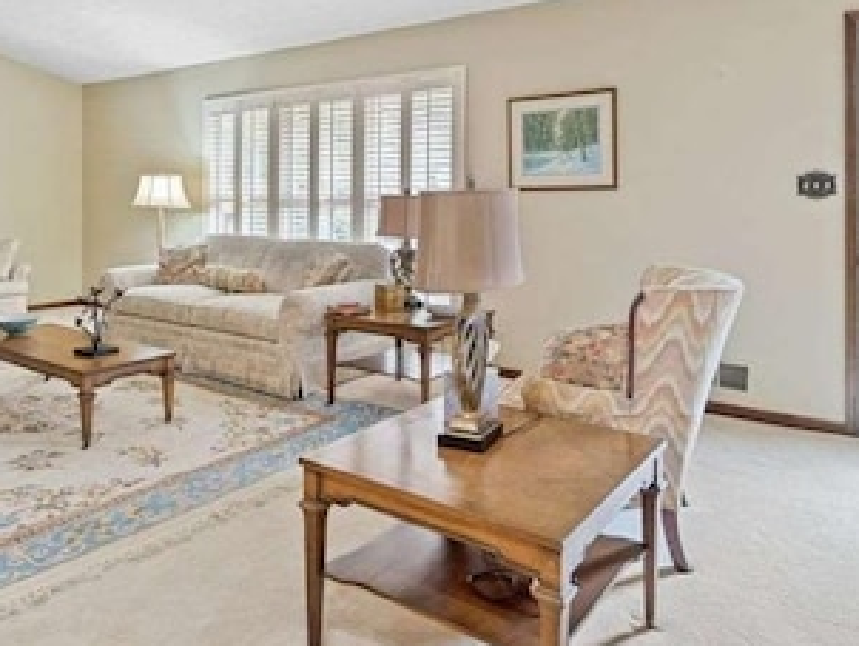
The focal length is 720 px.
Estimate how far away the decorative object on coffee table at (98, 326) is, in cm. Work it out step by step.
Endpoints: (91, 287), (101, 356)
Real size ≈ 36.7 cm
Size in pixels = √((101 − 91)² + (356 − 287)²) = 70 px
Distance = focal length × real size / size in pixels = 720 × 36.7 / 70 = 377.5 cm
